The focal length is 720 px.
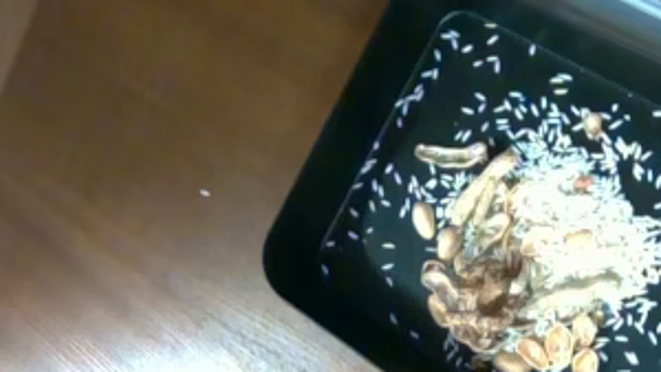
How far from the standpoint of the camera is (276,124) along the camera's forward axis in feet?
1.453

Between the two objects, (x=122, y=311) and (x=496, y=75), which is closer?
(x=496, y=75)

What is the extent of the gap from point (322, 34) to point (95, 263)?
21.6cm

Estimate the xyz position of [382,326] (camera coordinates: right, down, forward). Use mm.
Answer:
(29, 77, 390)

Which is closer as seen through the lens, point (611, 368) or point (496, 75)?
point (611, 368)

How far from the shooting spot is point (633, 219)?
328 mm

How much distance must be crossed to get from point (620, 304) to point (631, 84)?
0.108 m

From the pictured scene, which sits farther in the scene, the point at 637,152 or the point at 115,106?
the point at 115,106

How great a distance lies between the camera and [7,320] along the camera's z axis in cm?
53.9

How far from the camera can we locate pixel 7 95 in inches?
21.97

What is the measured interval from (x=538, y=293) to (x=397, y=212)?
9.1cm

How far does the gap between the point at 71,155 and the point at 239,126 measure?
0.445 feet

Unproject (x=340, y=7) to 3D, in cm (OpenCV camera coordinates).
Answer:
(0.8, -10.2, 43.0)

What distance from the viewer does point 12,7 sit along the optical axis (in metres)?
0.537

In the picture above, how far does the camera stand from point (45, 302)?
0.523 m

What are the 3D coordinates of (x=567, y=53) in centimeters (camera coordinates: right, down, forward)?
(12.0, -6.7, 35.3)

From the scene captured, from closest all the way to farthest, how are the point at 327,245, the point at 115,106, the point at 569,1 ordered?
1. the point at 569,1
2. the point at 327,245
3. the point at 115,106

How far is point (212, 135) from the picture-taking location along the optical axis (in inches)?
18.35

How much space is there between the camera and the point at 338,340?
15.95 inches

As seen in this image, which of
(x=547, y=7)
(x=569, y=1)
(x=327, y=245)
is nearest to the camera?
(x=569, y=1)

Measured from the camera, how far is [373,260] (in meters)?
0.397

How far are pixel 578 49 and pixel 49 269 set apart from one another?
0.378 m

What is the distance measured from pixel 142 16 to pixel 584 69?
0.294 m
